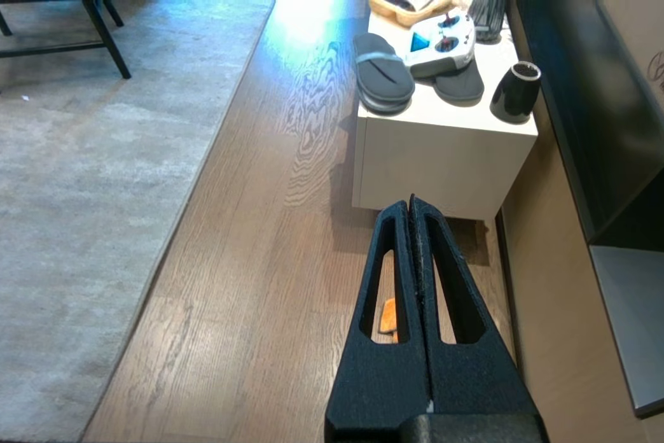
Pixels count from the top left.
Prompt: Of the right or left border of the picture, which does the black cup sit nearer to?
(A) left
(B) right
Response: (B) right

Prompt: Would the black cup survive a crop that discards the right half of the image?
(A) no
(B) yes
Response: (A) no

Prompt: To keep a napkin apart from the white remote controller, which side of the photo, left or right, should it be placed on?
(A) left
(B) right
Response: (A) left

